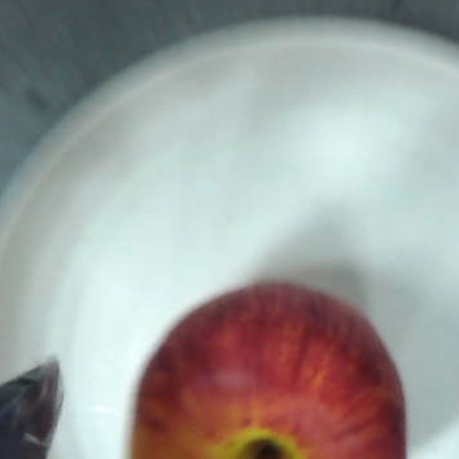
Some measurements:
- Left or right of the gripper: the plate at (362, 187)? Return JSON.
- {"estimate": "right"}
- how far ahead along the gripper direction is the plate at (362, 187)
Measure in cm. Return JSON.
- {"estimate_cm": 5.6}
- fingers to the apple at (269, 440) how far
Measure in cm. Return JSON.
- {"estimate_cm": 1.5}
